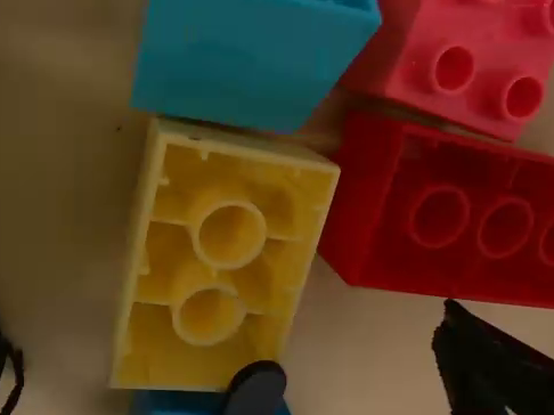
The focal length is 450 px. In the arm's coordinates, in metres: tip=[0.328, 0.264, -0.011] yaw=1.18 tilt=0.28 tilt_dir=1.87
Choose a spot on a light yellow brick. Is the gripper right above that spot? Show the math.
Light yellow brick: pixel (220, 252)
Going straight down, the gripper lands at: (213, 336)
Offset right in the picture ≈ -0.001 m
Offset up in the picture ≈ 0.022 m
Picture right, in the arm's axes = (cos(yaw), sin(yaw)) = (cos(1.18), sin(1.18)) = (0.381, 0.925)
Picture up, in the arm's axes = (-sin(yaw), cos(yaw)) = (-0.925, 0.381)
Move = offset right · picture right + offset up · picture up = -0.001 · (0.381, 0.925) + 0.022 · (-0.925, 0.381) = (-0.021, 0.007) m
Goal = tip + move = (0.328, 0.264) + (-0.021, 0.007) = (0.307, 0.271) m
Distance to move = √((-0.021)² + 0.007²) = 0.022 m
Lined up (within 0.02 m)? 0.022 ≥ 0.02, so no
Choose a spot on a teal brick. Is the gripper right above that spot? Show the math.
Teal brick: pixel (230, 70)
Going straight down, the gripper lands at: (213, 336)
Offset right in the picture ≈ 0.001 m
Offset up in the picture ≈ 0.056 m
Picture right, in the arm's axes = (cos(yaw), sin(yaw)) = (cos(1.18), sin(1.18)) = (0.381, 0.925)
Picture up, in the arm's axes = (-sin(yaw), cos(yaw)) = (-0.925, 0.381)
Move = offset right · picture right + offset up · picture up = 0.001 · (0.381, 0.925) + 0.056 · (-0.925, 0.381) = (-0.051, 0.022) m
Goal = tip + move = (0.328, 0.264) + (-0.051, 0.022) = (0.277, 0.286) m
Distance to move = √((-0.051)² + 0.022²) = 0.056 m
Lined up (within 0.02 m)? 0.056 ≥ 0.02, so no
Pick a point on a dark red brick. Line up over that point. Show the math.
Dark red brick: pixel (453, 217)
Going straight down, the gripper lands at: (213, 336)
Offset right in the picture ≈ 0.049 m
Offset up in the picture ≈ 0.026 m
Picture right, in the arm's axes = (cos(yaw), sin(yaw)) = (cos(1.18), sin(1.18)) = (0.381, 0.925)
Picture up, in the arm's axes = (-sin(yaw), cos(yaw)) = (-0.925, 0.381)
Move = offset right · picture right + offset up · picture up = 0.049 · (0.381, 0.925) + 0.026 · (-0.925, 0.381) = (-0.005, 0.055) m
Goal = tip + move = (0.328, 0.264) + (-0.005, 0.055) = (0.323, 0.319) m
Distance to move = √((-0.005)² + 0.055²) = 0.055 m
Lined up before moving (within 0.02 m)? 0.055 ≥ 0.02, so no
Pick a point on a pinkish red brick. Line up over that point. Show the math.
Pinkish red brick: pixel (487, 34)
Going straight down, the gripper lands at: (213, 336)
Offset right in the picture ≈ 0.050 m
Offset up in the picture ≈ 0.062 m
Picture right, in the arm's axes = (cos(yaw), sin(yaw)) = (cos(1.18), sin(1.18)) = (0.381, 0.925)
Picture up, in the arm's axes = (-sin(yaw), cos(yaw)) = (-0.925, 0.381)
Move = offset right · picture right + offset up · picture up = 0.050 · (0.381, 0.925) + 0.062 · (-0.925, 0.381) = (-0.038, 0.070) m
Goal = tip + move = (0.328, 0.264) + (-0.038, 0.070) = (0.290, 0.334) m
Distance to move = √((-0.038)² + 0.070²) = 0.080 m
Lined up before moving (within 0.02 m)? 0.080 ≥ 0.02, so no
